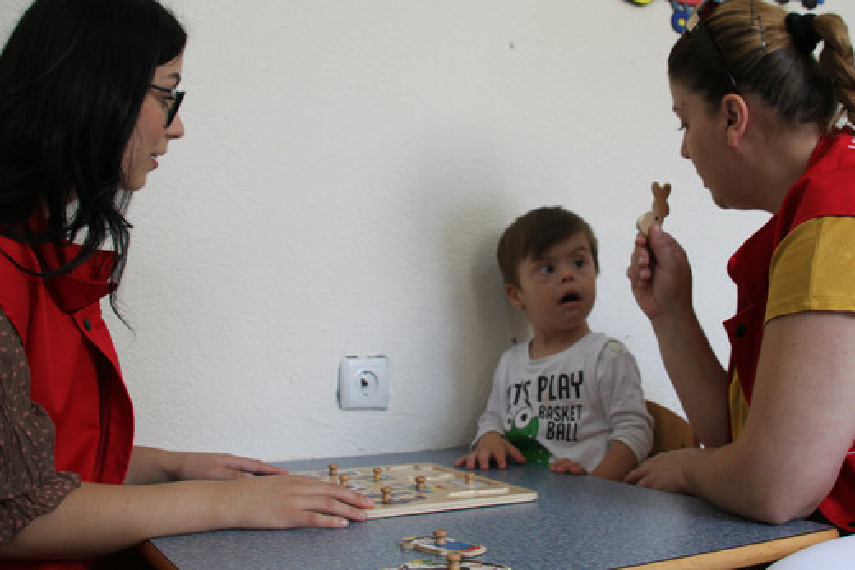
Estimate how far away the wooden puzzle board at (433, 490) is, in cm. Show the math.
Opposite edges: (303, 473), (536, 498)
Physical size ≈ 30.4 cm
Apparent size = sqrt((536 - 303)^2 + (498 - 473)^2) = 234 px
Focal length ≈ 870 px
Distance = focal length * physical size / apparent size = 870 * 30.4 / 234 = 113.0 cm
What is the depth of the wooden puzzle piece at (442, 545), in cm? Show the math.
Opposite edges: (403, 538), (485, 553)
Physical size ≈ 8.0 cm
Apparent size = sqrt((485 - 403)^2 + (553 - 538)^2) = 83 px
Distance = focal length * physical size / apparent size = 870 * 8.0 / 83 = 83.9 cm
